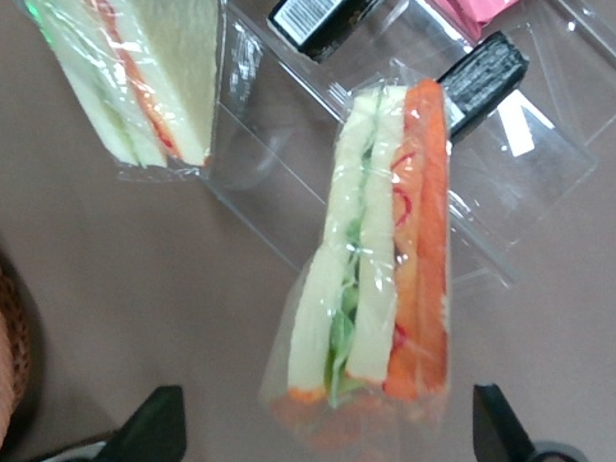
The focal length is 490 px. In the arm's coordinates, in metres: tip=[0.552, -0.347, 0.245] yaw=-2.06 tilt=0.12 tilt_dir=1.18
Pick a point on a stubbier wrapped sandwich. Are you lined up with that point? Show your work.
Stubbier wrapped sandwich: pixel (115, 28)
Where the gripper would land: (333, 390)
Error right in the image ~ -0.089 m
Error up in the image ~ 0.123 m
Image right, in the arm's axes = (cos(yaw), sin(yaw)) = (cos(-2.06), sin(-2.06)) = (-0.470, -0.883)
Image up, in the arm's axes = (-sin(yaw), cos(yaw)) = (0.883, -0.470)
Move = error right * image right + error up * image up = -0.089 * (-0.470, -0.883) + 0.123 * (0.883, -0.470) = (0.150, 0.021) m
New position = tip + move = (0.552, -0.347) + (0.150, 0.021) = (0.702, -0.326) m
Distance to move = sqrt(0.150**2 + 0.021**2) = 0.151 m
Lined up (within 0.02 m)? 0.151 >= 0.02, so no
